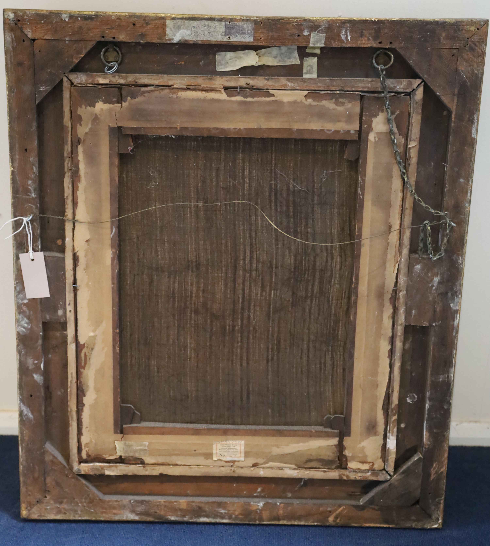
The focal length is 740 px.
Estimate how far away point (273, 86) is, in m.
1.10
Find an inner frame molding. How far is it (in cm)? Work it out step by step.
Pixel: (102, 268)
Endpoints: (217, 77), (234, 473)
Size in the image = √((234 - 217)² + (473 - 77)²) = 396 px
Real size ≈ 61.6 cm
Depth = focal length · real size / size in the image = 740 · 61.6 / 396 = 115.1 cm
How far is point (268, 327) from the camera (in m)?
1.18
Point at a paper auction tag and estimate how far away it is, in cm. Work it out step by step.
Pixel: (34, 275)
Endpoints: (28, 253), (38, 297)
Size in the image = √((38 - 28)² + (297 - 253)²) = 45 px
Real size ≈ 7.0 cm
Depth = focal length · real size / size in the image = 740 · 7.0 / 45 = 115.1 cm
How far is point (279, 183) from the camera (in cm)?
114.5
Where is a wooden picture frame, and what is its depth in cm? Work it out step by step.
Pixel: (420, 281)
Endpoints: (222, 18), (252, 518)
Size in the image = √((252 - 222)² + (518 - 18)²) = 501 px
Real size ≈ 77.6 cm
Depth = focal length · real size / size in the image = 740 · 77.6 / 501 = 114.6 cm
